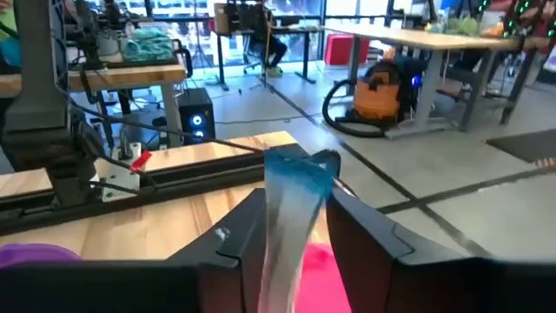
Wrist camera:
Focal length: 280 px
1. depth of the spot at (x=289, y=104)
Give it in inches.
The spot at (x=289, y=104) lies at roughly 133.8 inches from the camera.
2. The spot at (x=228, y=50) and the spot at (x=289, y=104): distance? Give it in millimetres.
The direct distance between the spot at (x=228, y=50) and the spot at (x=289, y=104) works out to 1759 millimetres.
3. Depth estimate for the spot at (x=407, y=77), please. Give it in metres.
From where the picture was taken, the spot at (x=407, y=77) is about 2.810 metres away.
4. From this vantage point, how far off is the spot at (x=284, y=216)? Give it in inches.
The range from the camera to the spot at (x=284, y=216) is 3.8 inches.
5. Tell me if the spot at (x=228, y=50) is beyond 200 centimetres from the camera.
yes
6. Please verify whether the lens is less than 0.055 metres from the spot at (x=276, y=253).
no
